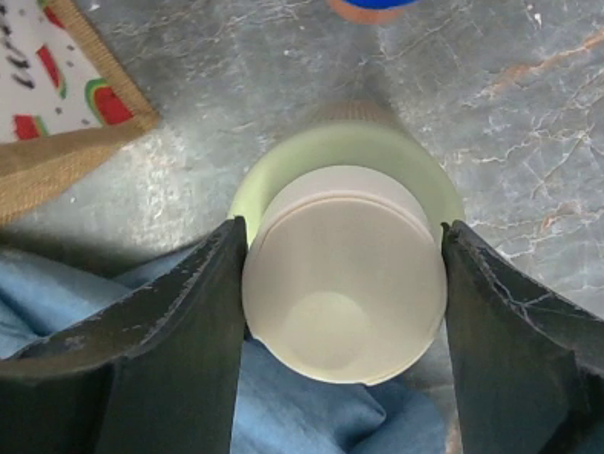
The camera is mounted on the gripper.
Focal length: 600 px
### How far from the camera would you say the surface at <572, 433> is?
6.9 cm or so.

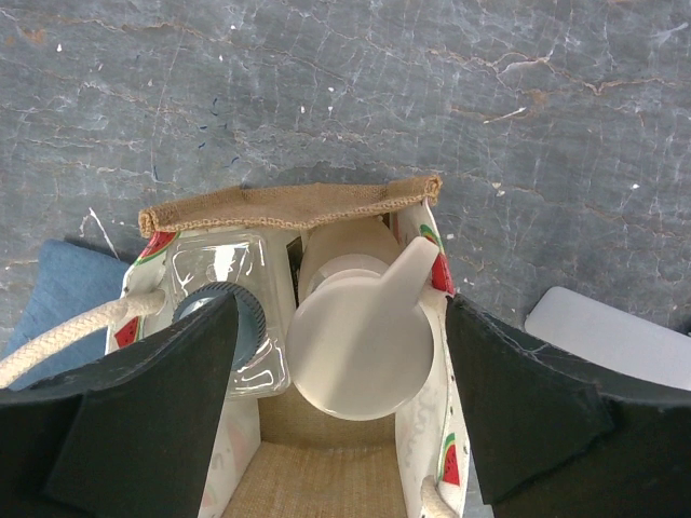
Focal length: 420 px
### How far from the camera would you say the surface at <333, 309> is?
13.4 cm or so.

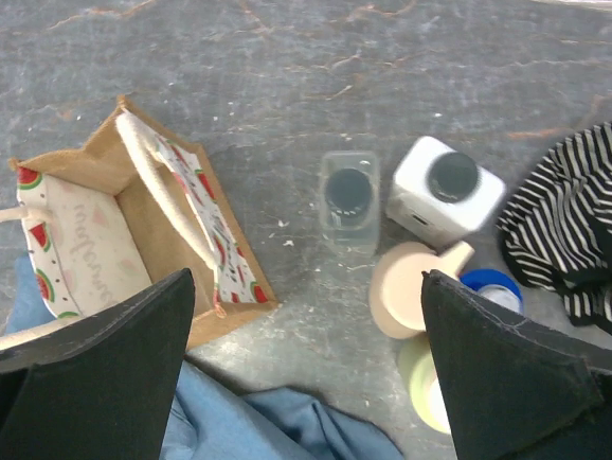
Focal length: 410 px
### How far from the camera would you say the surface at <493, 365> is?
9.2 cm or so.

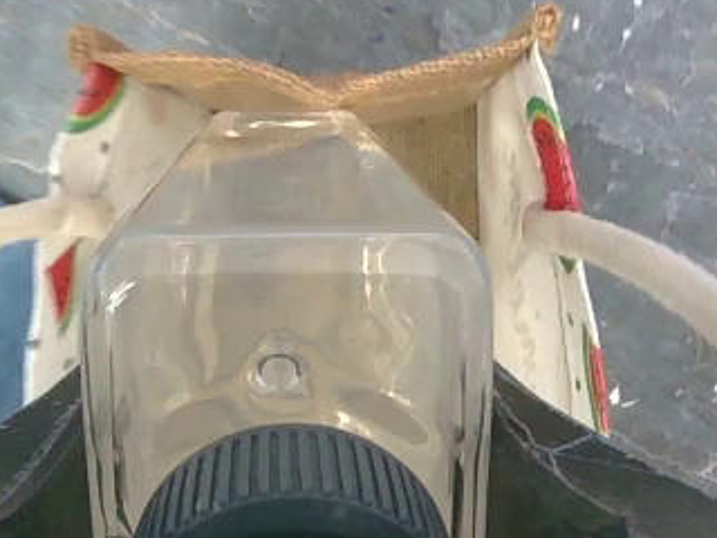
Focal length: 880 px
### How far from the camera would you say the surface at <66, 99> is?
38.2 cm or so.

